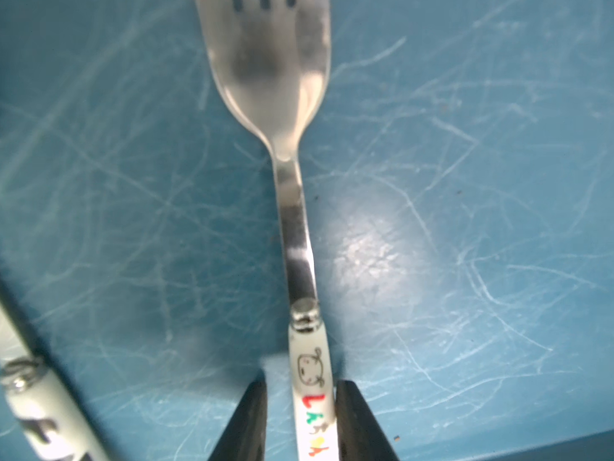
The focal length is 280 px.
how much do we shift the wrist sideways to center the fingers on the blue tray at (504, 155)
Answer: Looks like 5.2 centimetres to the right.
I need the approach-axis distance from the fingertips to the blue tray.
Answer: 1.1 centimetres or so.
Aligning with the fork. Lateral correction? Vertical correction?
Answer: I'd say 0.7 centimetres to the left and 9.7 centimetres up.
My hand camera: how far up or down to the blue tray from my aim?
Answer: Nudge it 7.2 centimetres up.
